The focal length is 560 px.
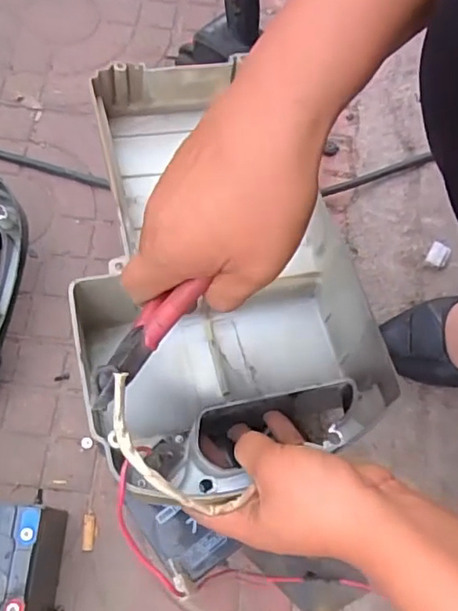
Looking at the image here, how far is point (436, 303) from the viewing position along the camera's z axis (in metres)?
0.540

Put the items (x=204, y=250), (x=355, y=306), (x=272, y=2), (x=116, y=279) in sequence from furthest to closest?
(x=272, y=2) > (x=355, y=306) > (x=116, y=279) > (x=204, y=250)

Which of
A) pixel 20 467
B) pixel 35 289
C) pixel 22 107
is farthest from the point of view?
pixel 22 107

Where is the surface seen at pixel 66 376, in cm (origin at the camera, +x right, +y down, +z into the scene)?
(-16.6, 7.3, 55.9)

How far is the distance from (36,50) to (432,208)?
0.520 m

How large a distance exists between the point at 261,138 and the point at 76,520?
0.411 meters

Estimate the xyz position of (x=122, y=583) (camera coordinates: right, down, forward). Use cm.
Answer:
(-9.7, 25.4, 49.0)

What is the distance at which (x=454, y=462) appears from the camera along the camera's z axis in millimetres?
507

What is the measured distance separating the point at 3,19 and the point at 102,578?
0.687 meters

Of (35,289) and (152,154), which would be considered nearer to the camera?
(152,154)

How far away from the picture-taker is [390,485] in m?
0.306

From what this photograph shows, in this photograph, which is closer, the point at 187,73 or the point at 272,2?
the point at 187,73

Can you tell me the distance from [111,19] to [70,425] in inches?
21.03

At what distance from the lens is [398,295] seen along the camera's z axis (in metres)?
0.587

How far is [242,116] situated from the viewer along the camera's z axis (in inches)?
9.81

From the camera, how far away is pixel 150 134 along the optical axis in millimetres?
545

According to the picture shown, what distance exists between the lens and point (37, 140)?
26.78 inches

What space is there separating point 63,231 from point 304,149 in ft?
1.467

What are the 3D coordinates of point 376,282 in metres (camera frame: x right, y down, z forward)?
(0.157, -0.023, 0.599)

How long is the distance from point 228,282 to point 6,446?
0.366 meters

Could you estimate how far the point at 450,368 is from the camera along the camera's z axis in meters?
0.503

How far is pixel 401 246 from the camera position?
0.610 meters

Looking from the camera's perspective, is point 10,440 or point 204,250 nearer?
point 204,250
